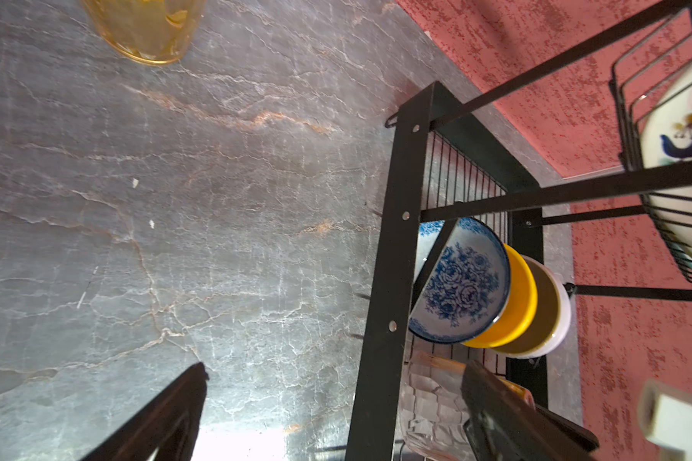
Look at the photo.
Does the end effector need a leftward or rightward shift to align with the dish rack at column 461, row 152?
right
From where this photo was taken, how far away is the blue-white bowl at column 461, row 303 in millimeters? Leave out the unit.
270
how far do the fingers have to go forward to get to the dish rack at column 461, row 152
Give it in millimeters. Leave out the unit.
326
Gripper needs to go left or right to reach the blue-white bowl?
right
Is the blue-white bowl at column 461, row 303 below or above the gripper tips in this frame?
above
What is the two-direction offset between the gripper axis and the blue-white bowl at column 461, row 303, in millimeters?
134 to the right and 98 down
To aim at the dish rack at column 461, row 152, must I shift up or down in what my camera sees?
up
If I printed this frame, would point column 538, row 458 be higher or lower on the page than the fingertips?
lower
